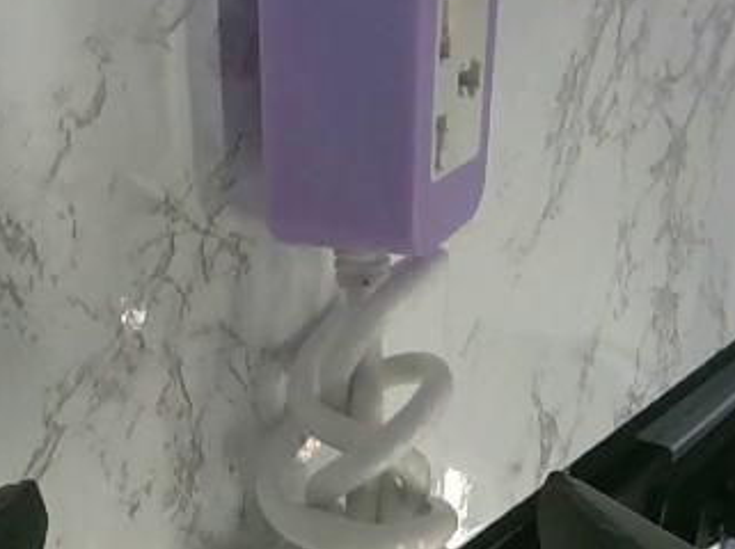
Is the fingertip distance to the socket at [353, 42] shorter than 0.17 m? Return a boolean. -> true
